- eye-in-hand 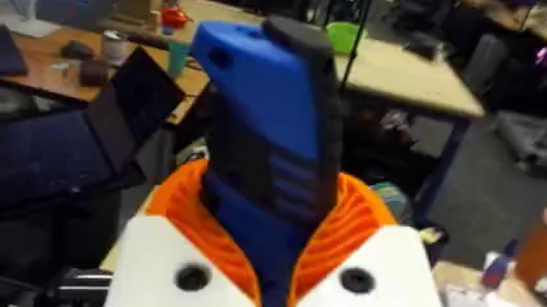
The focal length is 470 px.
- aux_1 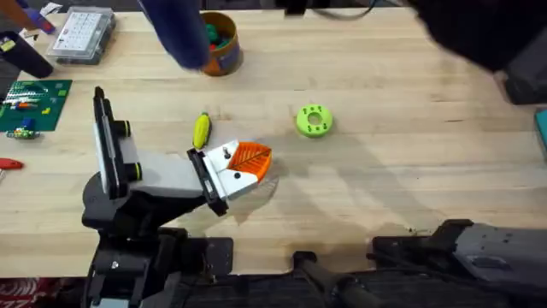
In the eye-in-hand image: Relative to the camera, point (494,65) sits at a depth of 4.6 m.
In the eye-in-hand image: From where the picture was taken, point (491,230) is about 2.8 m away.
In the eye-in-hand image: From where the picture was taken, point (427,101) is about 2.1 m away.
